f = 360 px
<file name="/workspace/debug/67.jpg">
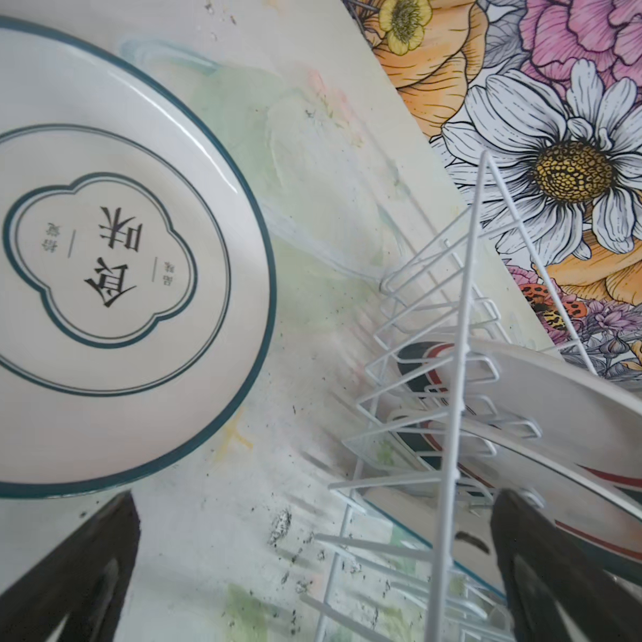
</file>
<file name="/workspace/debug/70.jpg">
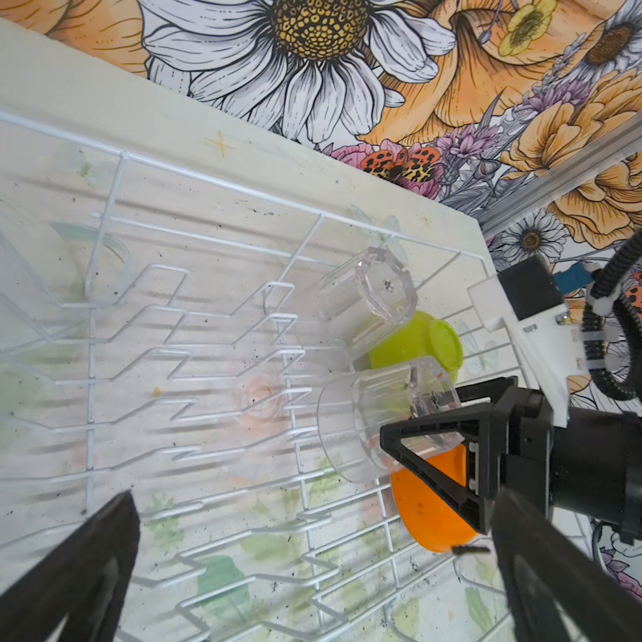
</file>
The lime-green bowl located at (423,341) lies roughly 28.8cm from the fingertips.
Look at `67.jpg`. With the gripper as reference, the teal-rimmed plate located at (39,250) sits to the left.
